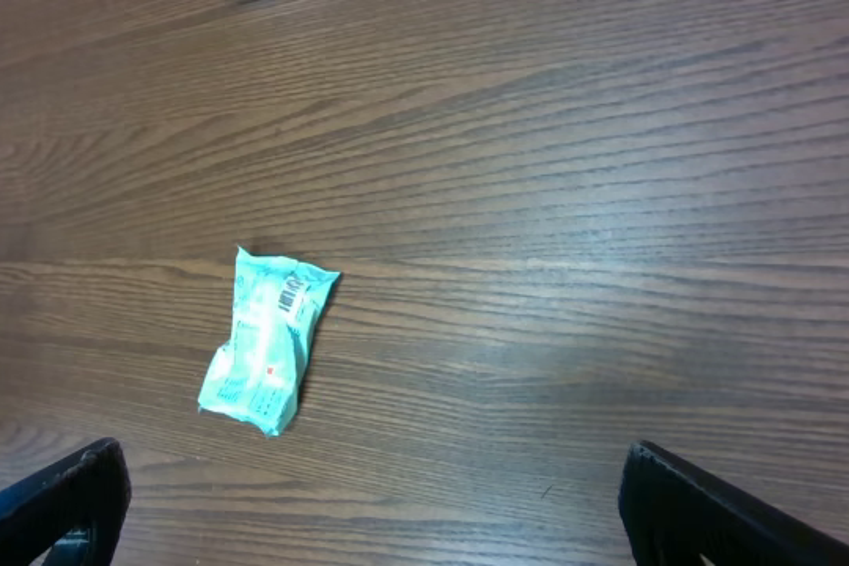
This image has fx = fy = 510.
Must the jaws be moved left so they line up with the barcode? Format: JSON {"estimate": true}
Please estimate how far the barcode lies ahead of the gripper tips along its pointing axis. Give it in inches. Format: JSON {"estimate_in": 10.4}
